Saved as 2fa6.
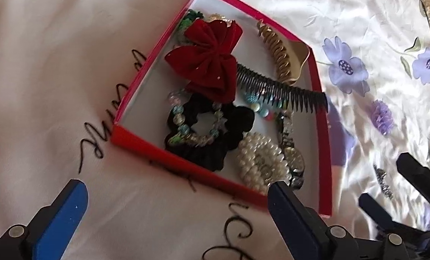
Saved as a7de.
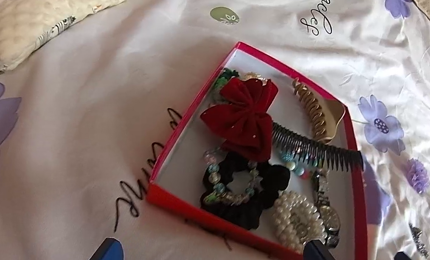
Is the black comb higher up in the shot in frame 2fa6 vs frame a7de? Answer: yes
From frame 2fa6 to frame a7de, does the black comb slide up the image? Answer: no
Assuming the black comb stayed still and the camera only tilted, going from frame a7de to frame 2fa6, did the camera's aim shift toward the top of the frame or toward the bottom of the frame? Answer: toward the bottom of the frame
